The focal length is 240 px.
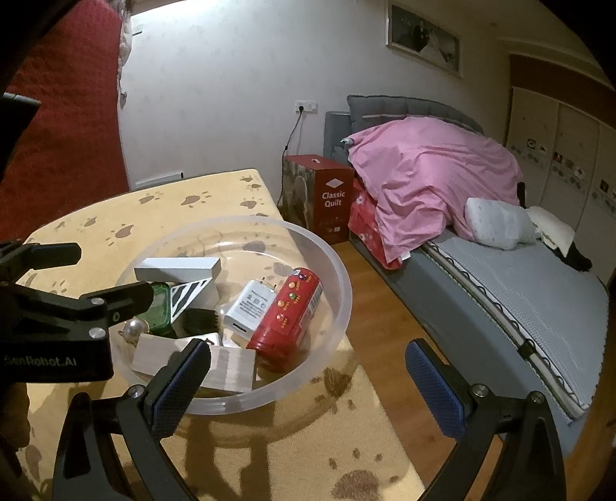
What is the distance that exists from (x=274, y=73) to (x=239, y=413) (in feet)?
6.079

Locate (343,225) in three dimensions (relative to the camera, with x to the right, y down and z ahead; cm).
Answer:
(22.6, -30.1, 152.5)

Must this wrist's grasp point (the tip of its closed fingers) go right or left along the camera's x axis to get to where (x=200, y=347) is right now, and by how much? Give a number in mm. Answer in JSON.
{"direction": "left", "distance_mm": 49}

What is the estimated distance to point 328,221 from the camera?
4.814ft

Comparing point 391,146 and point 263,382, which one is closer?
point 263,382

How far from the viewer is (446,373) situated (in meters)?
0.074

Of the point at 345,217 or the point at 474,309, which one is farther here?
the point at 345,217

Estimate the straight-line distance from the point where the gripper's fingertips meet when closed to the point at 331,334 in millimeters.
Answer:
34

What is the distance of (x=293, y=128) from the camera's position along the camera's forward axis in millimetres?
1539

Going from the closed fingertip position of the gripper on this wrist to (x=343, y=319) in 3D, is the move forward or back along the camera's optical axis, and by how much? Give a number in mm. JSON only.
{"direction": "forward", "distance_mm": 41}

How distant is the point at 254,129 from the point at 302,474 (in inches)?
71.16

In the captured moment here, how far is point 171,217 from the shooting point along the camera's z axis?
0.346 meters

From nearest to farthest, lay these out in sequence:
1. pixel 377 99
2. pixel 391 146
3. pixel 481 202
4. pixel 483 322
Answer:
pixel 483 322, pixel 481 202, pixel 391 146, pixel 377 99

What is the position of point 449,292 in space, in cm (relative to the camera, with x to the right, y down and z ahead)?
(56.6, 8.2, 84.0)

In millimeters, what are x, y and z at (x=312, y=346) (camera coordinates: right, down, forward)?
(3, 60, 185)

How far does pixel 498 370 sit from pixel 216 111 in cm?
208.5

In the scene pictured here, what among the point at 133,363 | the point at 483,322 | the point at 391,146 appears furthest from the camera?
the point at 391,146

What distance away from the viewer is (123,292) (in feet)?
0.314

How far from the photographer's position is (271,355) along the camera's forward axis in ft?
0.501

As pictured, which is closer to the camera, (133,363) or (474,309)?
(133,363)

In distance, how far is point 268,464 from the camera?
0.366ft

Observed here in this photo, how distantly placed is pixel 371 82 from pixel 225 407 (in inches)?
85.10

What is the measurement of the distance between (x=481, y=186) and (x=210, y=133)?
1.742 meters

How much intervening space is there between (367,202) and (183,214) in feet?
3.906

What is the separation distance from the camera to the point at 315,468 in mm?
111

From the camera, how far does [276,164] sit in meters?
1.665

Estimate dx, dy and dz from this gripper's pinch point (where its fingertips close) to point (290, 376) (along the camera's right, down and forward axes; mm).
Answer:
(-12, 26, 3)
